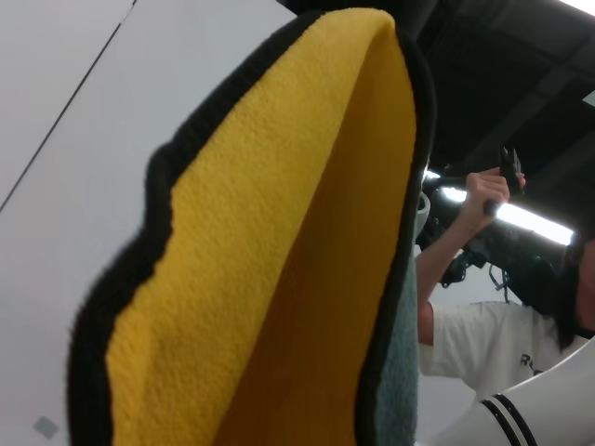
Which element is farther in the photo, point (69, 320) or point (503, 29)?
point (503, 29)

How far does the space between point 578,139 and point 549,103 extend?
0.373m

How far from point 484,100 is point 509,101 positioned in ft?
0.463

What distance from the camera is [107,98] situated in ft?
2.666

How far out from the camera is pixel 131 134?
0.814 meters

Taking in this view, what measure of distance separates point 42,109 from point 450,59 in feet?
9.870

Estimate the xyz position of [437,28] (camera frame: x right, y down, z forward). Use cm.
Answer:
(80.8, -109.4, 316.2)

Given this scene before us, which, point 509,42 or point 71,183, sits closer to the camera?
point 71,183

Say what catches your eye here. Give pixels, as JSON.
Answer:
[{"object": "white T-shirt", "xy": [483, 344]}]

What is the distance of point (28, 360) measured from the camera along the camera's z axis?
68.5 centimetres

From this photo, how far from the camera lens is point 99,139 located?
2.583 ft

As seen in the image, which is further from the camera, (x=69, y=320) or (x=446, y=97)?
(x=446, y=97)

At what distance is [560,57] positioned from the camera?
310.4cm

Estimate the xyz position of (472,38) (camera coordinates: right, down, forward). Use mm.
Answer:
(1001, -1035, 3156)

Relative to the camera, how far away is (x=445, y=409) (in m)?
1.165

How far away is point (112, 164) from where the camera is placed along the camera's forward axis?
78.8 cm

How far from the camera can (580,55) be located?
3050 millimetres

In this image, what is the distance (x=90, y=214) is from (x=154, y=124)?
17.0 cm
